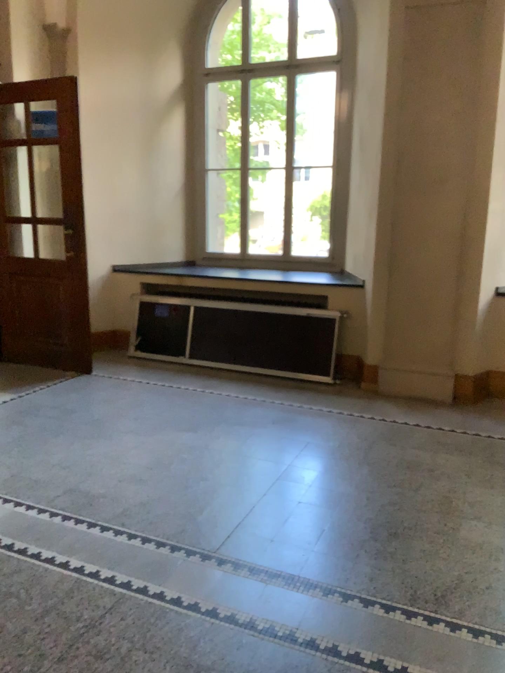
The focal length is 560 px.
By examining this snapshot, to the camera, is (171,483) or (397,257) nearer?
(171,483)

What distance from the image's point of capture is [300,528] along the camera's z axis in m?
2.74

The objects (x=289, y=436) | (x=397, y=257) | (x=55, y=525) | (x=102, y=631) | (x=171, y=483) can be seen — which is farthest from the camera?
(x=397, y=257)

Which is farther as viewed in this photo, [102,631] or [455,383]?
[455,383]

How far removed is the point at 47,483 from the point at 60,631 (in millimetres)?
1204

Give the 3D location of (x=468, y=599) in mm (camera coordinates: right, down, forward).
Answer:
(867, 1082, 2252)

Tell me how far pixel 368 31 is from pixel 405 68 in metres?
0.55

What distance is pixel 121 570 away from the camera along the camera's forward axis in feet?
7.87

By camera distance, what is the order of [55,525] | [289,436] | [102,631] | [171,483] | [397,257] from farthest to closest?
1. [397,257]
2. [289,436]
3. [171,483]
4. [55,525]
5. [102,631]

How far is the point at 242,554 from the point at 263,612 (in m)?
0.38

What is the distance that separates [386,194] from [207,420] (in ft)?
7.68

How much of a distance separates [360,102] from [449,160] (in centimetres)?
99

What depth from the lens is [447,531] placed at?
107 inches

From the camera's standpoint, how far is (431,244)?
4.51 metres

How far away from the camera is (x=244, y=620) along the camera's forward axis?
2.12m

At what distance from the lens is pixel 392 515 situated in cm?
287

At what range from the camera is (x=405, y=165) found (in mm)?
4465

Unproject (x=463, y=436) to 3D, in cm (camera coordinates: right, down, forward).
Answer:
(147, 75, 391)

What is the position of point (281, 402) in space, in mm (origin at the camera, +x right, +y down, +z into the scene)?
(243, 594, 4570)

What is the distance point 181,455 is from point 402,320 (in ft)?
7.22

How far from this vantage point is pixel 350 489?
3.14m

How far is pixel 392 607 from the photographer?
219cm

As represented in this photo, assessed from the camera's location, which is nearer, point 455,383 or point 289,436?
point 289,436
